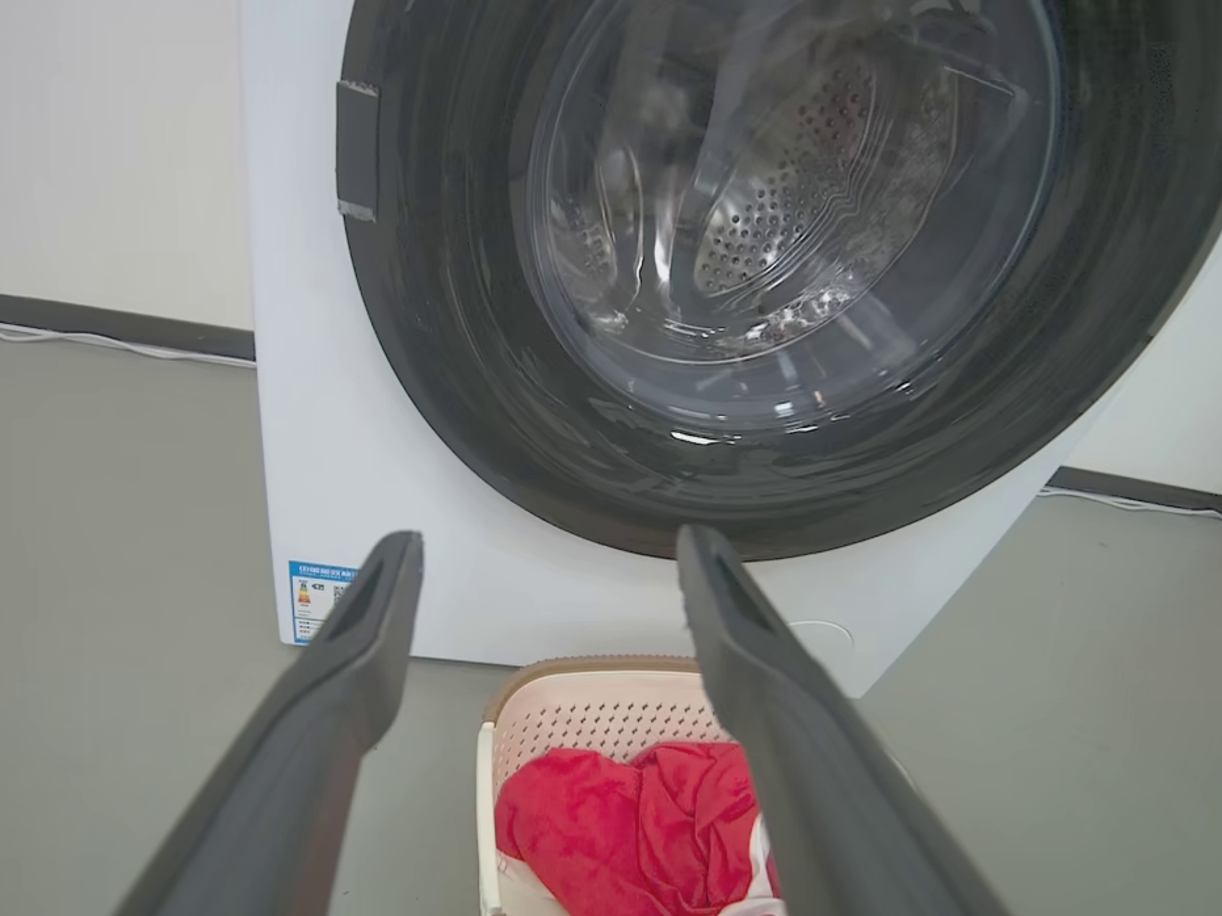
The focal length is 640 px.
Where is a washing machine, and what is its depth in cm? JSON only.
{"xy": [727, 264], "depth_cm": 42.3}
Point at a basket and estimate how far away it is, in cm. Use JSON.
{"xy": [605, 704], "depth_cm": 52.7}
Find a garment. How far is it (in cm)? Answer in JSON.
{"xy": [634, 835], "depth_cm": 49.8}
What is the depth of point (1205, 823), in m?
0.649
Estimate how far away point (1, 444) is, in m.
0.780
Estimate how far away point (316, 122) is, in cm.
32.8
